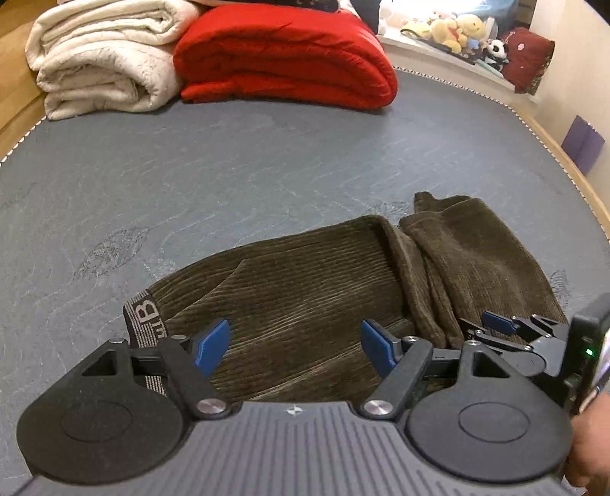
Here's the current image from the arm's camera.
Need depth of the spot at (x=437, y=128) from the camera. Answer in centimetres. Tell me briefly. 70.8 cm or so.
Estimate the distance between the camera and the spot at (x=430, y=231). Answer in centimetres. Tell me briefly. 42.5 cm, roughly.
What is the distance between the camera and the spot at (x=187, y=313), in centimetres? Tell me briefly. Roughly 29.6 cm.
What is the distance between the camera and the spot at (x=261, y=348), in centimetres? Answer in a sentence. It's roughly 28.5 cm from the lens.
How far off is the spot at (x=497, y=137) from whoever took this picture, in centimetres? Answer in a sentence. I'd estimate 75.0 cm.
Which one is more distant from the lens: the spot at (x=171, y=226) or the spot at (x=299, y=150)? Answer in a sentence. That would be the spot at (x=299, y=150).
